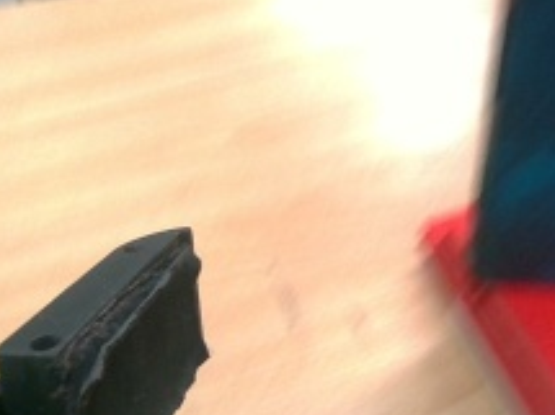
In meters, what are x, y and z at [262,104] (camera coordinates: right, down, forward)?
(-0.007, -0.053, 0.294)

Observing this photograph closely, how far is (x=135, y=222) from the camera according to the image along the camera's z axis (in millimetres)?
244

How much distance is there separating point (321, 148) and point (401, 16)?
133mm

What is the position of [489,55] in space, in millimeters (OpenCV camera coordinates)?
(123, -89, 311)

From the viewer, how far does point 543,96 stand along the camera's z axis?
124 mm

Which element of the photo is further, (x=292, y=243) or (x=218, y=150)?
(x=218, y=150)

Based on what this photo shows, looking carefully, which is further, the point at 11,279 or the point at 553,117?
the point at 11,279

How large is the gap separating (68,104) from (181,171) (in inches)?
3.26

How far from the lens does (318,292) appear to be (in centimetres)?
21.1

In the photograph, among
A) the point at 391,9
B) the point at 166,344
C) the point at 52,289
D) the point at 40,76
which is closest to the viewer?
the point at 166,344

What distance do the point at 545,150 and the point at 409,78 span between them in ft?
0.579

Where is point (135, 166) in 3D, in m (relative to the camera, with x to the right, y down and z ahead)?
(-0.062, -0.018, 0.268)

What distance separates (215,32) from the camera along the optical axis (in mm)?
345

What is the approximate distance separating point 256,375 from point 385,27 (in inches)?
9.21

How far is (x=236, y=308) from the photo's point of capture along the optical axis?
21.0 centimetres

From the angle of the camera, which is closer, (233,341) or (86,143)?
(233,341)

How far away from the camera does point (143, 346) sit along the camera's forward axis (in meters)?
0.079

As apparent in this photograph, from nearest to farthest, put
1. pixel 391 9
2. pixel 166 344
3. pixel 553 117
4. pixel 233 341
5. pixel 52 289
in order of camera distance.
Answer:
pixel 166 344 → pixel 553 117 → pixel 233 341 → pixel 52 289 → pixel 391 9

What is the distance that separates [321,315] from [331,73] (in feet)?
0.505

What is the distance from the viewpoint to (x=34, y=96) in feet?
1.022

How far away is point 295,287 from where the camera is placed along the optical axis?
8.39 inches

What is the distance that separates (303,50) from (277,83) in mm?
35

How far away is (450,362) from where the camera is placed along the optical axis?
0.606 feet
